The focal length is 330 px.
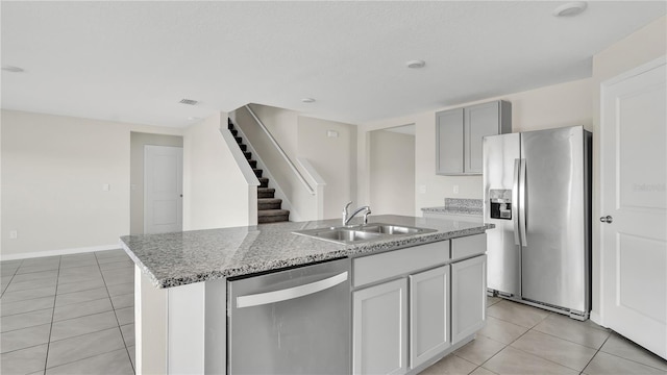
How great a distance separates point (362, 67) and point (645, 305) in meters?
2.90

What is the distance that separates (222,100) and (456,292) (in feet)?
12.0

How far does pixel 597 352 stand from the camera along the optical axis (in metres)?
2.38

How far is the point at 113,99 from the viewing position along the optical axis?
14.4ft

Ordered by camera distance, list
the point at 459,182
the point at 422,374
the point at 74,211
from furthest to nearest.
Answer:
1. the point at 74,211
2. the point at 459,182
3. the point at 422,374

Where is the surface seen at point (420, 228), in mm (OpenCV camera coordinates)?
(579, 274, 2221)

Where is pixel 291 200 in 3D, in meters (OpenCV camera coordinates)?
(-0.72, 0.22, 5.70)

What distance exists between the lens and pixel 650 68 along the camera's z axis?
2354mm

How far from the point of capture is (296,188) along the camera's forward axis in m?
5.55

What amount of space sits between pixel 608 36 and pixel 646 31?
0.70 feet

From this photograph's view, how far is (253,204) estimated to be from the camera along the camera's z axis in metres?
4.43

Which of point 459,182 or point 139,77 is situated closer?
point 139,77

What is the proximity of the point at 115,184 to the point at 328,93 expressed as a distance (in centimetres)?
448

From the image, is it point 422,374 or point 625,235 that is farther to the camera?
point 625,235

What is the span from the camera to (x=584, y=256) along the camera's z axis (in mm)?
2975

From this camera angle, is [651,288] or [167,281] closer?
[167,281]

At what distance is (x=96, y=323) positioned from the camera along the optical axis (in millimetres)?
2820

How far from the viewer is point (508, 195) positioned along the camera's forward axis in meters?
3.45

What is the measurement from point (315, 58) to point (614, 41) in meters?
2.37

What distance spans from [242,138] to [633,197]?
250 inches

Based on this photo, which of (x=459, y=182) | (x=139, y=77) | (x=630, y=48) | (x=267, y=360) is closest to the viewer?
(x=267, y=360)

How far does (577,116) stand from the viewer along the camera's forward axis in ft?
11.6

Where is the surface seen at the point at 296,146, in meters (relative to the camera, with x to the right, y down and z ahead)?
(-0.62, -0.69, 5.56)
